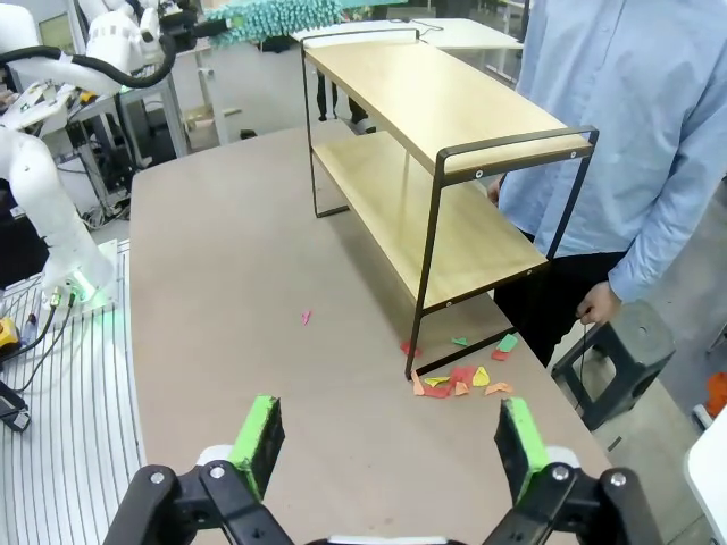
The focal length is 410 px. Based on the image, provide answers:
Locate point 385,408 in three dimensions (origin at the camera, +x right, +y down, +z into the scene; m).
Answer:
(0.045, 0.167, 0.537)

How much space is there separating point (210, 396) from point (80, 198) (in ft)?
8.165

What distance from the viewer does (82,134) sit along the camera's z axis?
204.1 cm

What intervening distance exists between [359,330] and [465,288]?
22.6 cm

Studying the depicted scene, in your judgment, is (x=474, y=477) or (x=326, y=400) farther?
(x=326, y=400)

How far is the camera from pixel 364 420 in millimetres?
529

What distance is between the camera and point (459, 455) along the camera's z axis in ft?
1.556

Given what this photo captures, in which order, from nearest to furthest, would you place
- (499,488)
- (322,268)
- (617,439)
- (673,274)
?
1. (499,488)
2. (322,268)
3. (617,439)
4. (673,274)

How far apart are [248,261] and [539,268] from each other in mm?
521

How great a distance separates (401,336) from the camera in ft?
1.994

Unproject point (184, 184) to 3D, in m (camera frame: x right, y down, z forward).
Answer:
(-0.441, -0.261, 1.008)

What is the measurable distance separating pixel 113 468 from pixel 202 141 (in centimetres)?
237.7

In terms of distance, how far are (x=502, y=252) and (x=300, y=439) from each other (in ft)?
1.157

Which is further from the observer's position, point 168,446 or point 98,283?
point 98,283

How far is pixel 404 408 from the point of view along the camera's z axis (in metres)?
0.531

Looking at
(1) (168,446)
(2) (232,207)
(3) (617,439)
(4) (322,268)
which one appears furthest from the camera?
(3) (617,439)

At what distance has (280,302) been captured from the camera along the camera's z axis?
2.262ft

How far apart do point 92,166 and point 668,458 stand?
10.783ft

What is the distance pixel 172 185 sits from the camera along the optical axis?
1.020 m

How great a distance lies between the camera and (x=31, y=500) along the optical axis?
57.8 cm

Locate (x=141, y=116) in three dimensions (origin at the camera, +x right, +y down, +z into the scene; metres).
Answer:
(-1.429, -1.135, 2.400)

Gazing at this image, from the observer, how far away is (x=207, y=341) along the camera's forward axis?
657mm
